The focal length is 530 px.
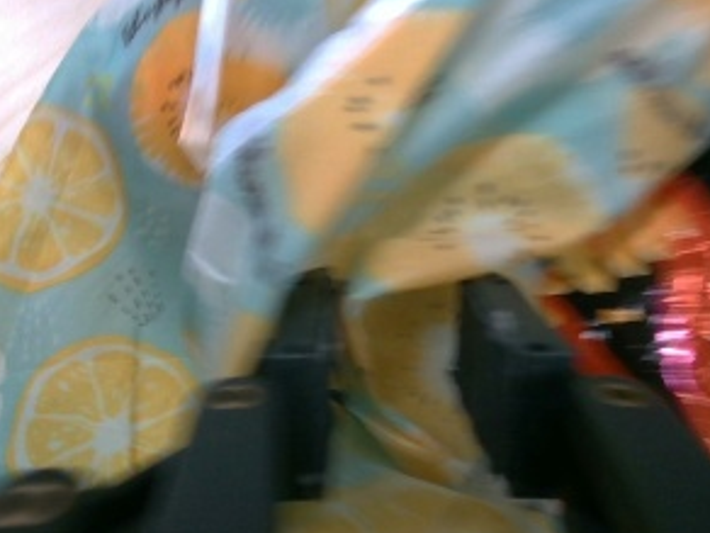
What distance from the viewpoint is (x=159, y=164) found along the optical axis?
15.4 centimetres

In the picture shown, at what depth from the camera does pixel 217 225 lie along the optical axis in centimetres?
9.9

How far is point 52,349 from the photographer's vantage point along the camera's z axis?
0.495ft

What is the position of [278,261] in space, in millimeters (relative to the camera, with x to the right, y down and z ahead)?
(-14, -1, 93)

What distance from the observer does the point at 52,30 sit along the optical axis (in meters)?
0.200

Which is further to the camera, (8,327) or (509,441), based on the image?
(8,327)

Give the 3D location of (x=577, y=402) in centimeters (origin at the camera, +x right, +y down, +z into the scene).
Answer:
(2.8, 1.7, 6.7)

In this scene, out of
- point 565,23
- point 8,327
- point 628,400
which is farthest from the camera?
point 8,327

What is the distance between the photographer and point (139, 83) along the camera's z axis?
15.0cm

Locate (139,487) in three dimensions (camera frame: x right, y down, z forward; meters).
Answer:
(-0.026, 0.027, 0.064)

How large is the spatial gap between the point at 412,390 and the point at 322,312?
33 millimetres

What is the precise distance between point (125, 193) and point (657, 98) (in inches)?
5.48

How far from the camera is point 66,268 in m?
0.155

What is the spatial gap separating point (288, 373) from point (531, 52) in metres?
0.067

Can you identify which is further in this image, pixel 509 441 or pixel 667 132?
pixel 667 132

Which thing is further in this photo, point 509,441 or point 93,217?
point 93,217

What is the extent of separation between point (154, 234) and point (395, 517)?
104mm

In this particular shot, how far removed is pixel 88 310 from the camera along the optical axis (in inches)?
6.10

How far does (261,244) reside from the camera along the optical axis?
3.73 inches

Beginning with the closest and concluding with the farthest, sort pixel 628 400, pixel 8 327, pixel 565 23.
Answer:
pixel 628 400 → pixel 565 23 → pixel 8 327

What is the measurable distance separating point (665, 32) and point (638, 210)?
33 mm

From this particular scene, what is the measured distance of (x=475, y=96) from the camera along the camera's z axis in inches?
3.60

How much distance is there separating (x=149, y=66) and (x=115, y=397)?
0.094 metres
